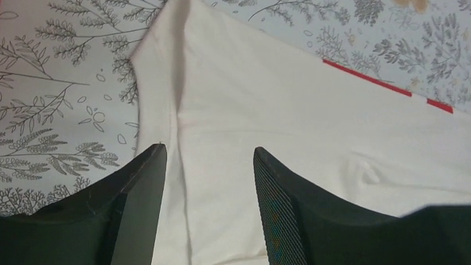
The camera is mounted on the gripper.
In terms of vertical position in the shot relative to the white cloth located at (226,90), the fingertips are further down.
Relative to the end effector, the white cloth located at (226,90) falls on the right.
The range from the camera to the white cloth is 27.6 centimeters.
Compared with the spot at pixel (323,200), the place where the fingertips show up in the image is higher.
